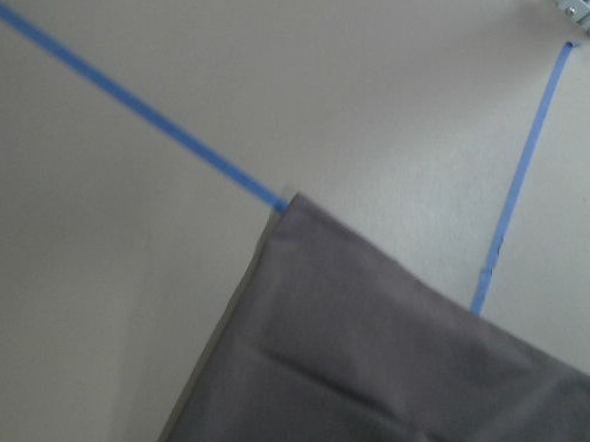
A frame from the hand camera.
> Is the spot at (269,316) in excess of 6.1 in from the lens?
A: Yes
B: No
A
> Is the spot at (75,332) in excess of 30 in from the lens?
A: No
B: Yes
A
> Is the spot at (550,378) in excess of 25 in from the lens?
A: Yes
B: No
B
